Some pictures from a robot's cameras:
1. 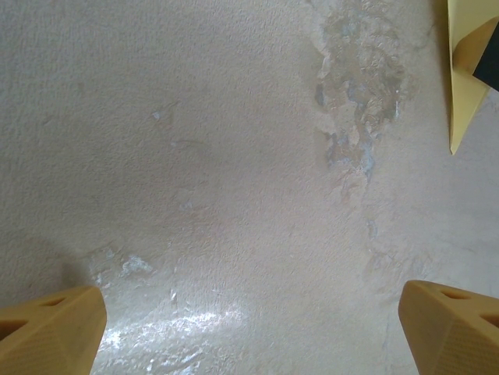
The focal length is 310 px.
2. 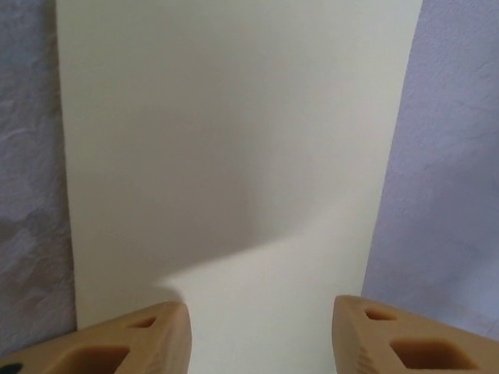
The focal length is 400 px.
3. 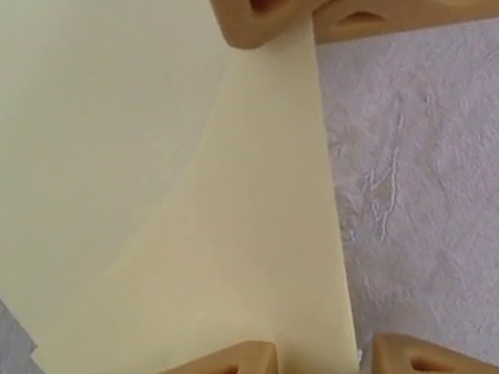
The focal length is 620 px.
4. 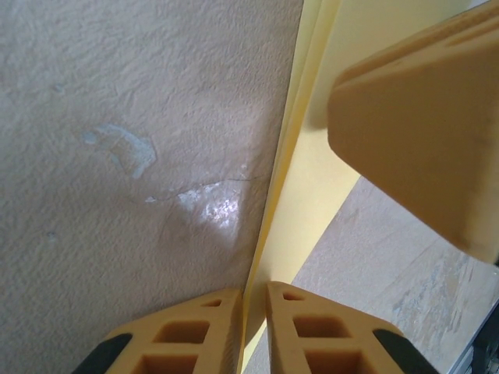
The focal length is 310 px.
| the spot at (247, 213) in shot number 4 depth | 8.8 centimetres |
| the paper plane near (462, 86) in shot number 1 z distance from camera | 22.3 centimetres |
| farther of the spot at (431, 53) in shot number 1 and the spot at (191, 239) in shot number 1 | the spot at (431, 53) in shot number 1 |
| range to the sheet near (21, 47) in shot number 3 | 15.3 centimetres |
